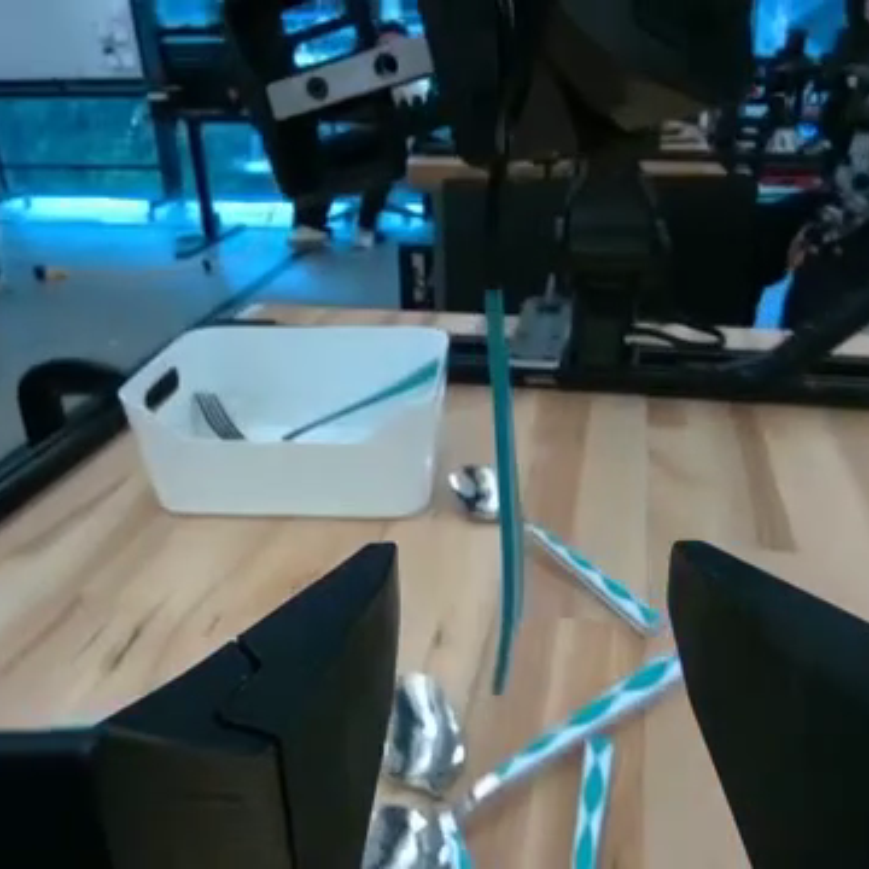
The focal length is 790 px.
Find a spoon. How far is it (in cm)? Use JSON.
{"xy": [421, 759], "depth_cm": 31.4}
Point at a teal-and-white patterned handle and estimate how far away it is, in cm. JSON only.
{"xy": [609, 590], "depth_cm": 41.7}
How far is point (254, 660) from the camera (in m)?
0.07
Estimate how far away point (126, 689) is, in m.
0.36
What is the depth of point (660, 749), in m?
0.33
